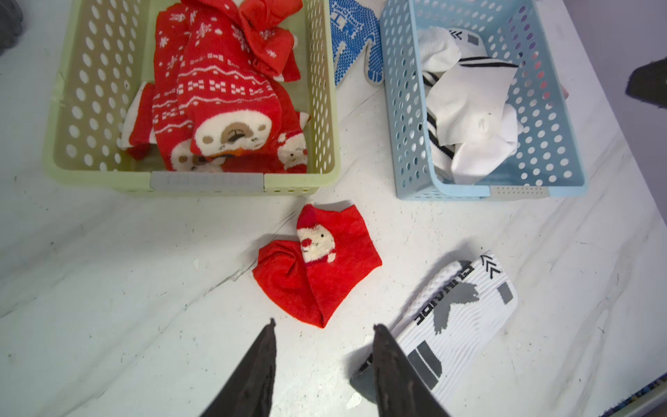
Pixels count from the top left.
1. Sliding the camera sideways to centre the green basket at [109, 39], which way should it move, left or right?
left
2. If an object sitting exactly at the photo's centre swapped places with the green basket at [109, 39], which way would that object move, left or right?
left
